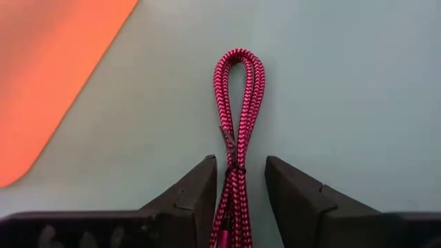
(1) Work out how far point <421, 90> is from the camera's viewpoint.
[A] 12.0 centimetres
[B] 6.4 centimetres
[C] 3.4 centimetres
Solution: A
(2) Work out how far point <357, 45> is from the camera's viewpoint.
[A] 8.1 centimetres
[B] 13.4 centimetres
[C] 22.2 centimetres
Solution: B
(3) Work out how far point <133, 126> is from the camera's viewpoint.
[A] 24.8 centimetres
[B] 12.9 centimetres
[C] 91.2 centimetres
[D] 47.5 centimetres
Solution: B
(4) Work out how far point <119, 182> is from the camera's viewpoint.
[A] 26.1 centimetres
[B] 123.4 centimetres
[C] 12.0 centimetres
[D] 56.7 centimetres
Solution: C
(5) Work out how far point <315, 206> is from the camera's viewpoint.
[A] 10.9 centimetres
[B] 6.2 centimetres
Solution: B
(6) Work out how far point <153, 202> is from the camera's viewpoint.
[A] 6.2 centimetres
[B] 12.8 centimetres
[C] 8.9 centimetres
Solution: A
